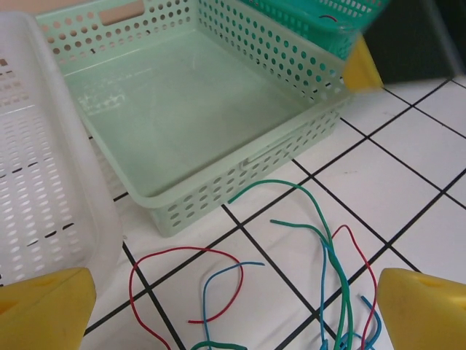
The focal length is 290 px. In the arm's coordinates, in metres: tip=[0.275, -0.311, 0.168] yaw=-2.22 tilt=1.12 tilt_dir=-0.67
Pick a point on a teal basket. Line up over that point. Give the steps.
Teal basket: at (329, 23)
Going straight down, the gripper lands at: (226, 349)
Gap right in the picture ≈ 0.105 m
Gap up in the picture ≈ 0.288 m
Picture right, in the arm's axes = (cos(yaw), sin(yaw)) = (cos(-2.22), sin(-2.22)) = (-0.605, -0.797)
Picture up, in the arm's axes = (-sin(yaw), cos(yaw)) = (0.797, -0.605)
Move = gap right · picture right + gap up · picture up = 0.105 · (-0.605, -0.797) + 0.288 · (0.797, -0.605) = (0.166, -0.258) m
Target = tip + move = (0.275, -0.311) + (0.166, -0.258) = (0.441, -0.569) m
Distance to move = √(0.166² + (-0.258)²) = 0.307 m
Lined up already (within 0.02 m)? 0.307 ≥ 0.02, so no
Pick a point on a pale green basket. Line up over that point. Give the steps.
Pale green basket: at (199, 95)
Going straight down, the gripper lands at: (226, 349)
Gap right in the picture ≈ -0.040 m
Gap up in the picture ≈ 0.297 m
Picture right, in the arm's axes = (cos(yaw), sin(yaw)) = (cos(-2.22), sin(-2.22)) = (-0.605, -0.797)
Picture up, in the arm's axes = (-sin(yaw), cos(yaw)) = (0.797, -0.605)
Move = gap right · picture right + gap up · picture up = -0.040 · (-0.605, -0.797) + 0.297 · (0.797, -0.605) = (0.261, -0.148) m
Target = tip + move = (0.275, -0.311) + (0.261, -0.148) = (0.536, -0.459) m
Distance to move = √(0.261² + (-0.148)²) = 0.300 m
Lined up already (within 0.02 m)? 0.300 ≥ 0.02, so no
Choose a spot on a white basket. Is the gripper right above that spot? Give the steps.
White basket: at (60, 224)
Going straight down, the gripper lands at: (226, 349)
Gap right in the picture ≈ -0.160 m
Gap up in the picture ≈ 0.102 m
Picture right, in the arm's axes = (cos(yaw), sin(yaw)) = (cos(-2.22), sin(-2.22)) = (-0.605, -0.797)
Picture up, in the arm's axes = (-sin(yaw), cos(yaw)) = (0.797, -0.605)
Move = gap right · picture right + gap up · picture up = -0.160 · (-0.605, -0.797) + 0.102 · (0.797, -0.605) = (0.178, 0.066) m
Target = tip + move = (0.275, -0.311) + (0.178, 0.066) = (0.453, -0.245) m
Distance to move = √(0.178² + 0.066²) = 0.190 m
Lined up (within 0.02 m)? 0.190 ≥ 0.02, so no
